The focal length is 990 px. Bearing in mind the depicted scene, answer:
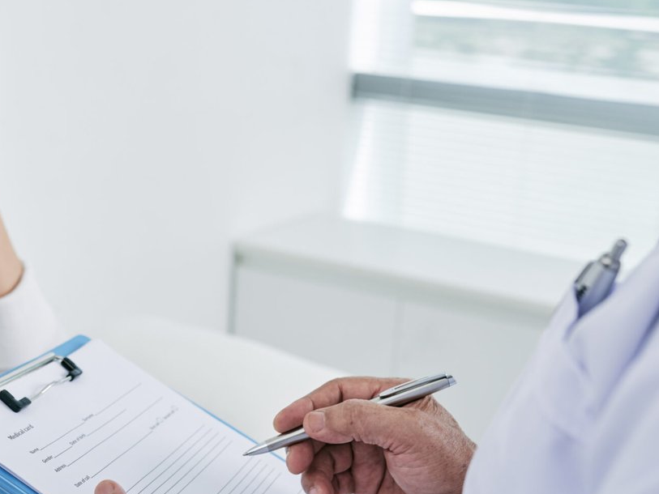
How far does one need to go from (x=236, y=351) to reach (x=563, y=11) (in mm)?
1483

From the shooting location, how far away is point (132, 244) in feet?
7.39

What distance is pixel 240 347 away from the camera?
1.82 meters

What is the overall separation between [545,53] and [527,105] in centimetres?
14

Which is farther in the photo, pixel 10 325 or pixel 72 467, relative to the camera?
pixel 10 325

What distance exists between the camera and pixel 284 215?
113 inches

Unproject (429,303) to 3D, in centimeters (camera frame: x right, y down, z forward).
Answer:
(24, 14, 247)

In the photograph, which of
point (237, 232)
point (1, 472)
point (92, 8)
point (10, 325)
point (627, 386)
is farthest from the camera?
point (237, 232)

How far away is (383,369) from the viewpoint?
8.41ft

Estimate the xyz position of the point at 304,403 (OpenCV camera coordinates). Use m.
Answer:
(-0.02, 0.14, 0.90)

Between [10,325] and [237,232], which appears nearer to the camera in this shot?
[10,325]

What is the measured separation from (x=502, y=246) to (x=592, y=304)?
227 cm

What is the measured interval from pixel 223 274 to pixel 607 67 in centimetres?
116

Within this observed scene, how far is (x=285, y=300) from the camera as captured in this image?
2.66 m

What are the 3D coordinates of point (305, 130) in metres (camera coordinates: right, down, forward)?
(-0.07, -0.33, 2.87)

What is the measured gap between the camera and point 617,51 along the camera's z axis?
2.73 meters

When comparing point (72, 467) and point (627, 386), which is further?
point (72, 467)

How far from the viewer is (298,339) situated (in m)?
2.66

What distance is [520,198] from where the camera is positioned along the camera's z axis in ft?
9.58

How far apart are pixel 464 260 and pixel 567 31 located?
0.68 m

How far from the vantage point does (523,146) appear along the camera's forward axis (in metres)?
2.89

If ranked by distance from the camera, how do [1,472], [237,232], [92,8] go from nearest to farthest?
1. [1,472]
2. [92,8]
3. [237,232]

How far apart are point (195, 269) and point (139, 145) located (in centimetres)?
43
